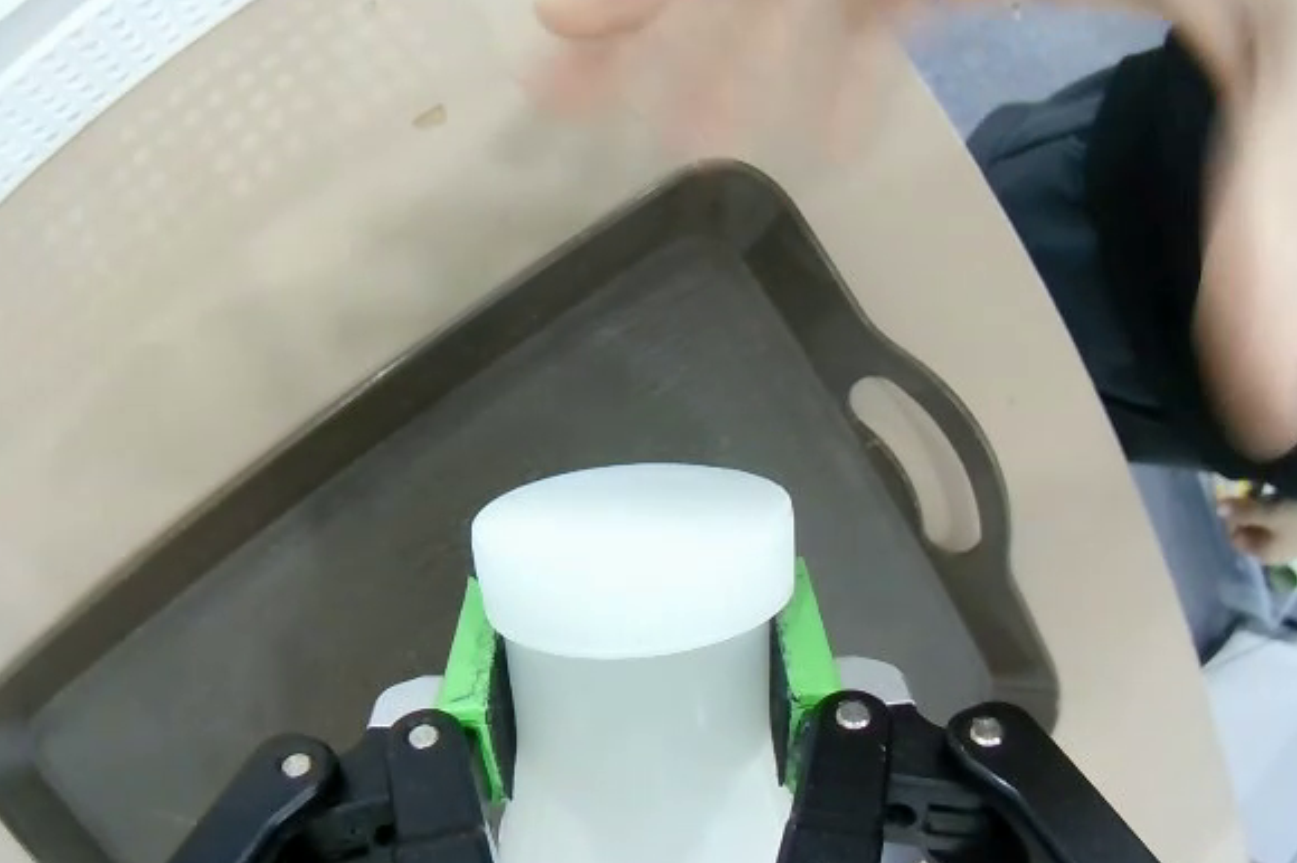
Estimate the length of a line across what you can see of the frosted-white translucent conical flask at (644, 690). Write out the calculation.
Actual size ≈ 4.0 cm
Opposite edges: (513, 690), (768, 690)
Size in the image = 768 − 513 = 255 px
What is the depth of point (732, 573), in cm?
11.4
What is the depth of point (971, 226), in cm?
31.6
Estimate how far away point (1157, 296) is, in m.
0.40
